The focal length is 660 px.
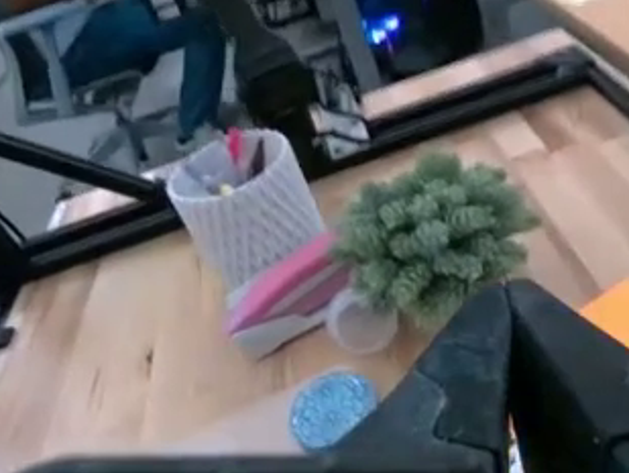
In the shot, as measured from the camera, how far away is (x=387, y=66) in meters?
2.585

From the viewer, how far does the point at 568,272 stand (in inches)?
20.90

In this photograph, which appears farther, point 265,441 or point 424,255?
point 265,441

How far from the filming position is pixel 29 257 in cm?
84.9

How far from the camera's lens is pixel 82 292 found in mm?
787

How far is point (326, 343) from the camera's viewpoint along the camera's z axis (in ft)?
1.900

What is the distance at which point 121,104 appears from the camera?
2401 millimetres

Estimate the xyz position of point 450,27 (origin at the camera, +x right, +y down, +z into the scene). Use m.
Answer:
(0.532, -0.817, 2.508)

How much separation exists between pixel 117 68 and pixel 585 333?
246.0 centimetres

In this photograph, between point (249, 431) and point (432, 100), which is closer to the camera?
point (249, 431)

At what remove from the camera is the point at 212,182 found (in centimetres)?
65.4

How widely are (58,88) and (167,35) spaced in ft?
1.439

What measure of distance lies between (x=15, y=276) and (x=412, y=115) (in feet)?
1.633

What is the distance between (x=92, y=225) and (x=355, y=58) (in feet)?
5.359

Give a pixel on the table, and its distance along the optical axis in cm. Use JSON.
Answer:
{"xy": [121, 331], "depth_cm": 70.4}

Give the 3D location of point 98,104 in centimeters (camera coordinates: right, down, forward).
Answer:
(-71.6, -45.1, 241.2)

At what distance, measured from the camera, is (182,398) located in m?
0.594

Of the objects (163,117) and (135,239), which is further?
(163,117)
